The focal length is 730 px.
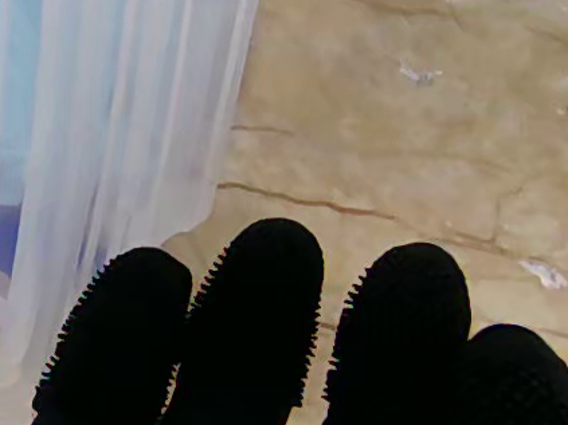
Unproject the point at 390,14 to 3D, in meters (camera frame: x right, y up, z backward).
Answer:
(0.021, 0.043, -0.178)

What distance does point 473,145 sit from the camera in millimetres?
185

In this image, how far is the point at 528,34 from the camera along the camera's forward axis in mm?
173

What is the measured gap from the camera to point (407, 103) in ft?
0.608

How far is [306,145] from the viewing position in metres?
0.197

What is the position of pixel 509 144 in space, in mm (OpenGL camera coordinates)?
(47, 14, -182)

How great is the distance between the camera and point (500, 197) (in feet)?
0.616

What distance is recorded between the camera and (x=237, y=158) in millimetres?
204

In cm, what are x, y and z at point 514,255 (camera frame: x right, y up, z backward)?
(5.2, -1.1, -19.2)

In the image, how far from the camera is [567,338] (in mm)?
197

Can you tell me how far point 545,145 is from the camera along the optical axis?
0.180 metres

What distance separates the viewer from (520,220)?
18.9cm
